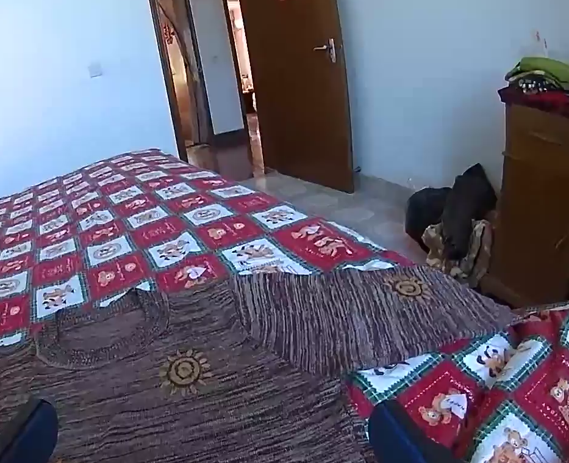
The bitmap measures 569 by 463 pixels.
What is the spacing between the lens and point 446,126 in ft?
5.54

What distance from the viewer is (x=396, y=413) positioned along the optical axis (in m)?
0.10

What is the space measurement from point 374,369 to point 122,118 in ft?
6.93

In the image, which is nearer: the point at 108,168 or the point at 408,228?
the point at 108,168

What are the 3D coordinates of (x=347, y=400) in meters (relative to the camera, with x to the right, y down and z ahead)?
(0.056, 0.134, 0.285)

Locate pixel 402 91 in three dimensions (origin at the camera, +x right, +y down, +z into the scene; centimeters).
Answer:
(63.5, -74.3, 182.9)

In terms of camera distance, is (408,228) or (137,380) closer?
(137,380)

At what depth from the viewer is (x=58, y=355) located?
0.34 m

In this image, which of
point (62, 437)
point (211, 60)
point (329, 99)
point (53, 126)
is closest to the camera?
point (62, 437)

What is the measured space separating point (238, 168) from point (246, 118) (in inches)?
51.75

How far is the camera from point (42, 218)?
0.81 meters

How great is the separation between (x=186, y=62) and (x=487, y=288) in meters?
3.53

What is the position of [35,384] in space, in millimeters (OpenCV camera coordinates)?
(-254, 151, 302)

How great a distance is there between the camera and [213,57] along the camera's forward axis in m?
3.80

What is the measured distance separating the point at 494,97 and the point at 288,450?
1686 mm

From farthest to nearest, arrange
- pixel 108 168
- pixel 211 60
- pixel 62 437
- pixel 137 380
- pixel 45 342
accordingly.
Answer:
pixel 211 60 > pixel 108 168 > pixel 45 342 > pixel 137 380 > pixel 62 437

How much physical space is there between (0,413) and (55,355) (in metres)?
0.10

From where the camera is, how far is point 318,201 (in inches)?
90.26

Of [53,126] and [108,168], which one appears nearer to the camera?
[108,168]

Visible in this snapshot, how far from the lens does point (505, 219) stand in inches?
44.41

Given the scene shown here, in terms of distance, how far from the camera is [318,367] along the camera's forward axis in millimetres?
317

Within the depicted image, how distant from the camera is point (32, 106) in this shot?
65.09 inches

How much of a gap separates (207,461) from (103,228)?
1.868ft
